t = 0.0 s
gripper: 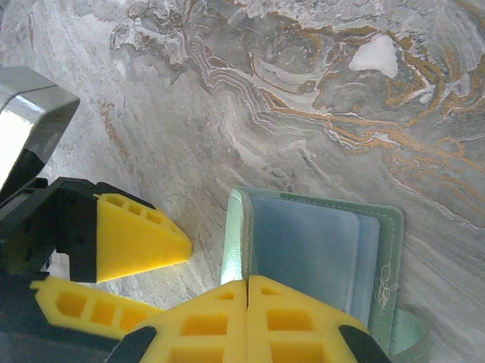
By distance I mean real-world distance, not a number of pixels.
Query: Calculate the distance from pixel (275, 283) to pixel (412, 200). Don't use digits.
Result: Seven centimetres
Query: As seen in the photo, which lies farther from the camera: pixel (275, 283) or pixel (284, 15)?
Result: Pixel (284, 15)
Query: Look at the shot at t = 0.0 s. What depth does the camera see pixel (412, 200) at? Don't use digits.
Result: Twelve centimetres
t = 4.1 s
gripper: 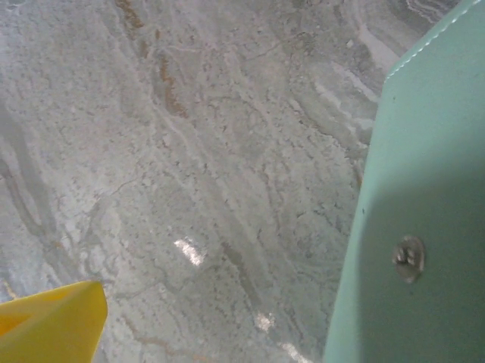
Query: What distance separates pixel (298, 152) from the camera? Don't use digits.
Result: Twelve centimetres
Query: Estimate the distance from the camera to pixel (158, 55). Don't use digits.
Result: Fourteen centimetres
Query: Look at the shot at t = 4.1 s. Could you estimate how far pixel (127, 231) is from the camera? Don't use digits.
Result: Fourteen centimetres
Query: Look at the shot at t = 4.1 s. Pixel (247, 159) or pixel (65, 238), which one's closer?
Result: Pixel (247, 159)
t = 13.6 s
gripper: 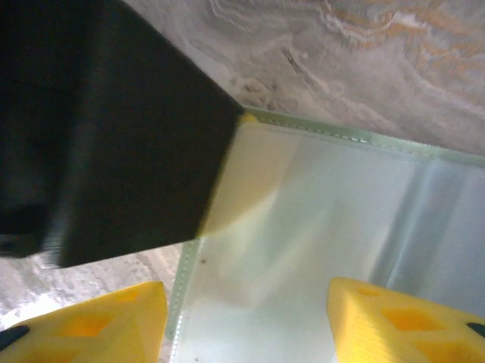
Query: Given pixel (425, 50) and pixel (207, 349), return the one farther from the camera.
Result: Pixel (207, 349)
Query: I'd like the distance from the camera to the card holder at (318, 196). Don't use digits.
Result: Eleven centimetres
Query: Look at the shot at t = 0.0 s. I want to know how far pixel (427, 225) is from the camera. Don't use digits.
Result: Twelve centimetres
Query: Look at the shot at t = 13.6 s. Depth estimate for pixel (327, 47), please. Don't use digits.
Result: Ten centimetres
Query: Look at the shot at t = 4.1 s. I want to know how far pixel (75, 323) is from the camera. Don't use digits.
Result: Eight centimetres
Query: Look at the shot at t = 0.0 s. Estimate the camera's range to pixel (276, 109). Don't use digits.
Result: Sixteen centimetres
